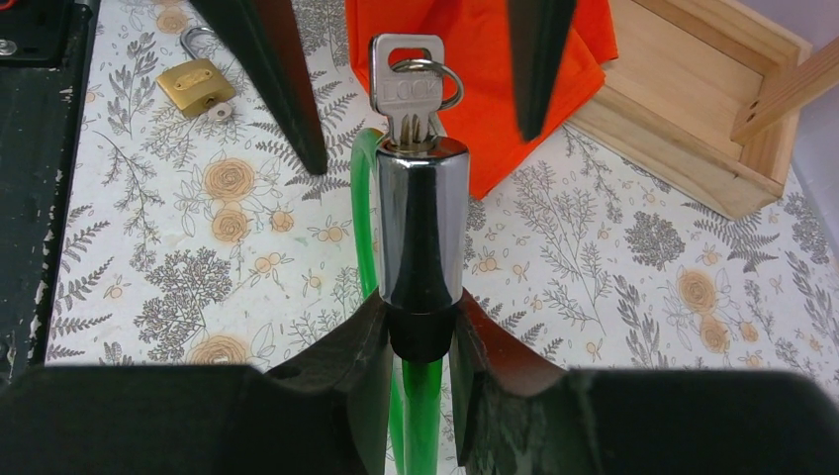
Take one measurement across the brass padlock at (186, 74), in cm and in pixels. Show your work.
True span ≈ 4.7 cm
Endpoints: (161, 87), (211, 62)
Apparent span = √((211 − 161)² + (87 − 62)²) = 56 px
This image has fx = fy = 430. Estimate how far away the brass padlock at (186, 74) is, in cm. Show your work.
Distance from the camera = focal length × true span / apparent span = 430 × 4.7 / 56 = 36.1 cm
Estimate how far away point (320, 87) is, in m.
0.397
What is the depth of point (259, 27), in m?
0.093
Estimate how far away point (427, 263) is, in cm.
10.0
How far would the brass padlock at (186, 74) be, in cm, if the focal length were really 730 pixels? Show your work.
Distance from the camera = focal length × true span / apparent span = 730 × 4.7 / 56 = 61.3 cm
